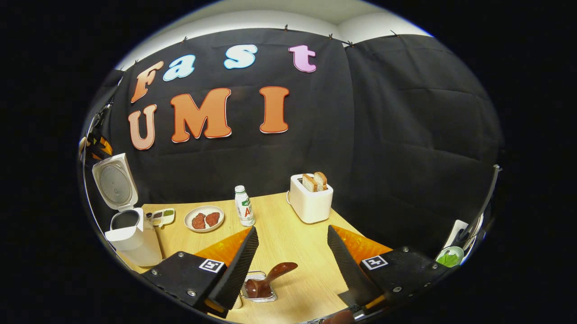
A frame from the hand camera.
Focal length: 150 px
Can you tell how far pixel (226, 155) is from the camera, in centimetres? Approximately 72.7 cm.
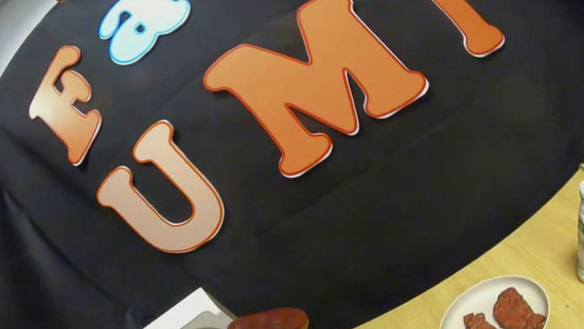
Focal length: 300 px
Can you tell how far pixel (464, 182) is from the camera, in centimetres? Approximately 55.7 cm.
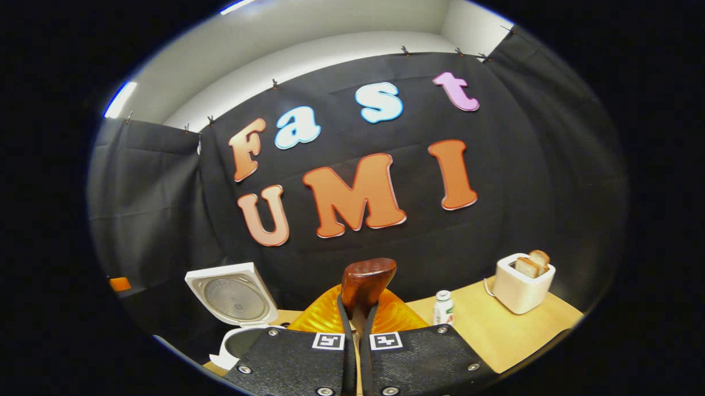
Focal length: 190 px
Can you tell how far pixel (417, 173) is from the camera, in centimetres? Approximately 65.2 cm.
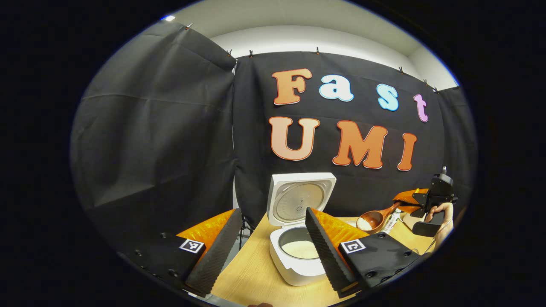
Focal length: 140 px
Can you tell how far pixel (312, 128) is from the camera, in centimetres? Approximately 77.8 cm.
